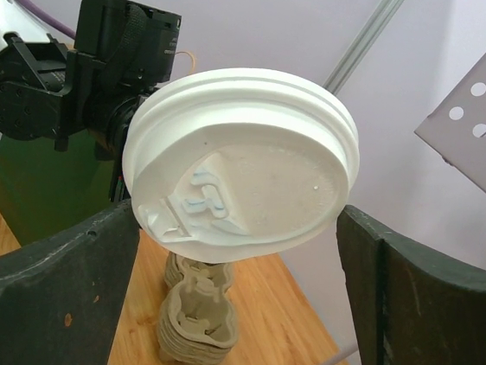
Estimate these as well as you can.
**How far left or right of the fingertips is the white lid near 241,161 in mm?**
My estimate is 3 millimeters to the right.

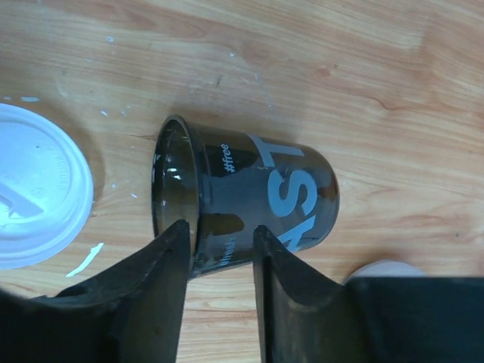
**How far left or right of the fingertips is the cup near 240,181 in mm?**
My estimate is 9 millimeters to the right.

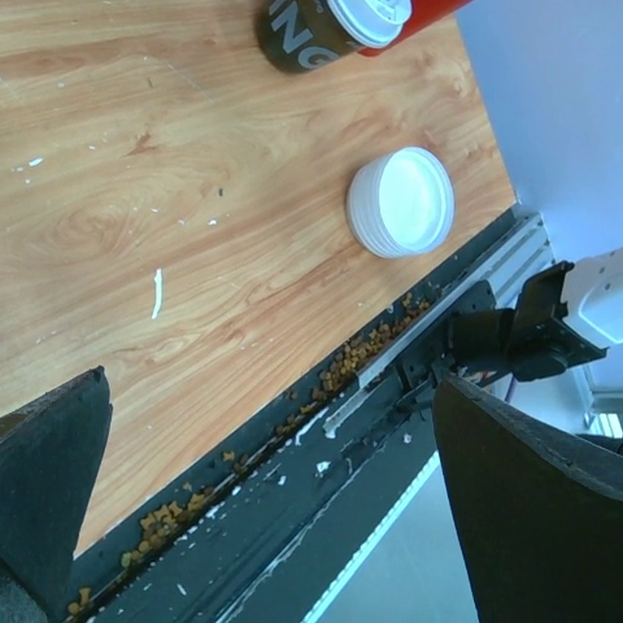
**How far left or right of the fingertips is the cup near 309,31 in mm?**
My estimate is 25 millimeters to the right.

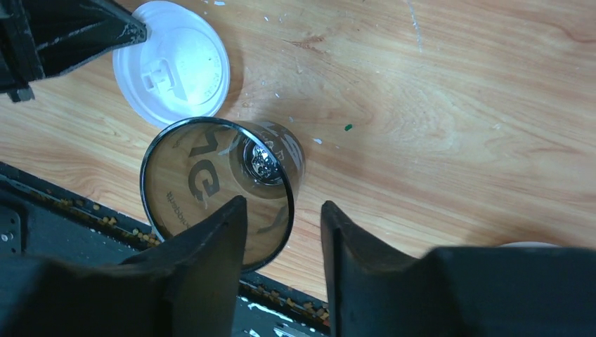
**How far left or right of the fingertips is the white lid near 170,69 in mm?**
My estimate is 94 millimeters to the left.

